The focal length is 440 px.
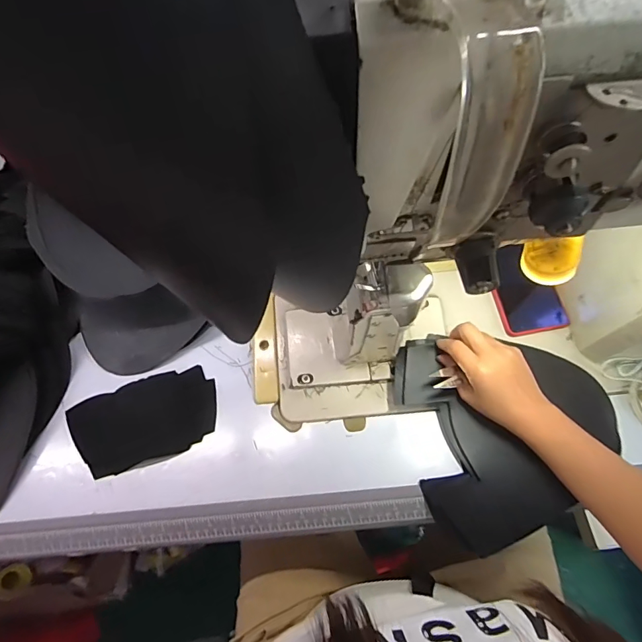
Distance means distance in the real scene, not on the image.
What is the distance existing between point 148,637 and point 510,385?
3.870 feet

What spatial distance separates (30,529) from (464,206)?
0.56m

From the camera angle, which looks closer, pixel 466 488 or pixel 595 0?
pixel 595 0

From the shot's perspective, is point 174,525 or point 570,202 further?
point 174,525

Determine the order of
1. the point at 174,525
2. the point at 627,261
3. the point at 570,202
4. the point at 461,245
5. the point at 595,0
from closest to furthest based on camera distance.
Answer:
the point at 595,0, the point at 570,202, the point at 461,245, the point at 627,261, the point at 174,525

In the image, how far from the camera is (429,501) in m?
0.47

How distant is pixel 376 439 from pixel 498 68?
1.431 feet

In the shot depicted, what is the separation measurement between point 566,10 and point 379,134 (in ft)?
0.23

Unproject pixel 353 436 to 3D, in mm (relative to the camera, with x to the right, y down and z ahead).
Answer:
(38, 134, 510)

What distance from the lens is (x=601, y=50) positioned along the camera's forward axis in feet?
0.49

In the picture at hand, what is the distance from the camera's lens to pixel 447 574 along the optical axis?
54.3cm

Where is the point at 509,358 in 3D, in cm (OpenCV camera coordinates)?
(19.6, 3.9, 45.5)

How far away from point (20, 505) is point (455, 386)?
504mm

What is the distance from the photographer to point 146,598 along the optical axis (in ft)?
3.76

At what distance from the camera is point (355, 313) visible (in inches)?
16.01

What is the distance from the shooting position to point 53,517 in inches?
18.90

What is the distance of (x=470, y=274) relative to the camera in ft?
0.78

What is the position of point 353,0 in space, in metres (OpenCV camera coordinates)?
(0.011, -0.105, 0.144)

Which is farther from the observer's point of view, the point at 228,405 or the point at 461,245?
the point at 228,405

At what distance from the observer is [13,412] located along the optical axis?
0.50m

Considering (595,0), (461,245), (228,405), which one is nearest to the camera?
(595,0)

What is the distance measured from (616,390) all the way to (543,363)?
0.276 ft

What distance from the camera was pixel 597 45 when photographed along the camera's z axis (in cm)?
14.8
